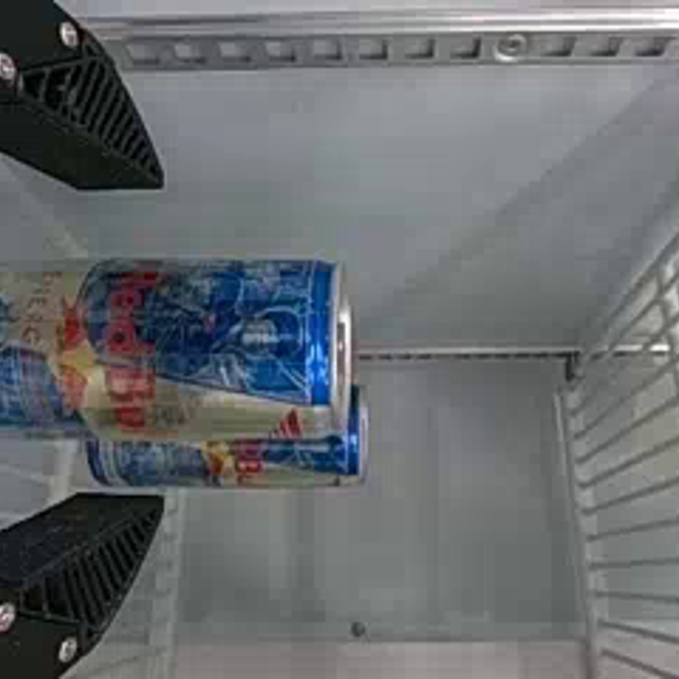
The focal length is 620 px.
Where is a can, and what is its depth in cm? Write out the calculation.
Location: (123, 349)
Opposite edges: (110, 261), (110, 437)
Span in the image = 437 − 261 = 176 px
Physical span ≈ 4.9 cm
Depth = focal length × physical span / span in the image = 620 × 4.9 / 176 = 17.3 cm
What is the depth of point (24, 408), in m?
0.16
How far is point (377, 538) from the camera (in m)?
0.44
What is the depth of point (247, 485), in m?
0.30
